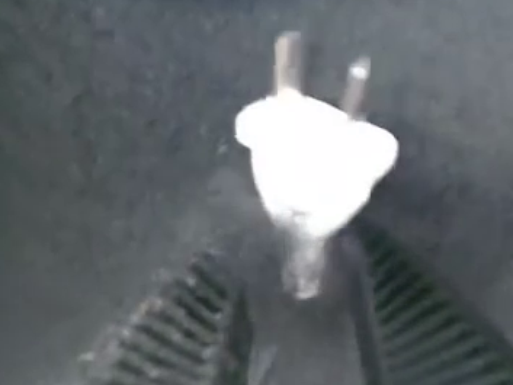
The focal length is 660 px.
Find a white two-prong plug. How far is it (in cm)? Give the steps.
Position in the image: (320, 159)
Opposite edges: (254, 179), (390, 134)
Apparent size = sqrt((390 - 254)^2 + (179 - 134)^2) = 143 px
Actual size ≈ 2.5 cm
Distance from the camera = focal length * actual size / apparent size = 660 * 2.5 / 143 = 11.5 cm
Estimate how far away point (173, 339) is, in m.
0.094
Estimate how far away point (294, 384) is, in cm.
14.0
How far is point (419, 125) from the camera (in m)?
0.112
